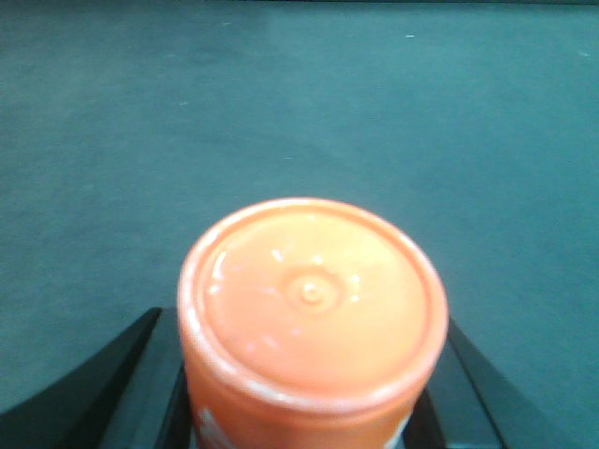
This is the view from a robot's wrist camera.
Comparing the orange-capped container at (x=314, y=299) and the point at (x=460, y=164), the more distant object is the point at (x=460, y=164).
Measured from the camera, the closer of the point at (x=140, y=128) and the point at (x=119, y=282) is the point at (x=119, y=282).
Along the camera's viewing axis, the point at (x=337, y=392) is 7.2cm out.
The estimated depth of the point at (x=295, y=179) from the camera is 55.8cm.
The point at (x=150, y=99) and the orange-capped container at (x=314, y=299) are 60.4cm apart.
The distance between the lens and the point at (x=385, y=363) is 7.6cm.
